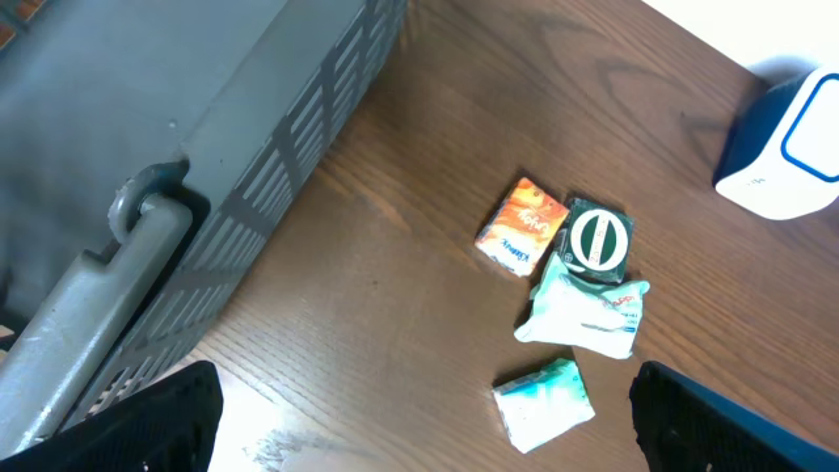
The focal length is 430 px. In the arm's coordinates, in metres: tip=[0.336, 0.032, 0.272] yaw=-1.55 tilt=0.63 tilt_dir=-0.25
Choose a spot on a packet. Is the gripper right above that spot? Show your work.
Packet: pixel (586, 314)
Going straight down, the gripper lands at: (359, 323)
Error right in the image: about 0.190 m
Error up in the image: about 0.010 m
Image right, in the arm's axes = (cos(yaw), sin(yaw)) = (cos(-1.55), sin(-1.55)) = (0.021, -1.000)
Image up, in the arm's axes = (-sin(yaw), cos(yaw)) = (1.000, 0.021)
Move = error right * image right + error up * image up = 0.190 * (0.021, -1.000) + 0.010 * (1.000, 0.021) = (0.014, -0.190) m
New position = tip + move = (0.336, 0.032) + (0.014, -0.190) = (0.350, -0.158) m
Length of the move = sqrt(0.014^2 + (-0.190)^2) = 0.191 m
Lined up (within 0.02 m)? 0.191 >= 0.02, so no
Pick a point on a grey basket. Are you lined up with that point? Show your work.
Grey basket: pixel (252, 129)
Going straight down, the gripper lands at: (359, 323)
Error right in the image: about -0.042 m
Error up in the image: about 0.062 m
Image right, in the arm's axes = (cos(yaw), sin(yaw)) = (cos(-1.55), sin(-1.55)) = (0.021, -1.000)
Image up, in the arm's axes = (-sin(yaw), cos(yaw)) = (1.000, 0.021)
Move = error right * image right + error up * image up = -0.042 * (0.021, -1.000) + 0.062 * (1.000, 0.021) = (0.061, 0.043) m
New position = tip + move = (0.336, 0.032) + (0.061, 0.043) = (0.397, 0.075) m
Length of the move = sqrt(0.061^2 + 0.043^2) = 0.075 m
Lined up (within 0.02 m)? 0.075 >= 0.02, so no
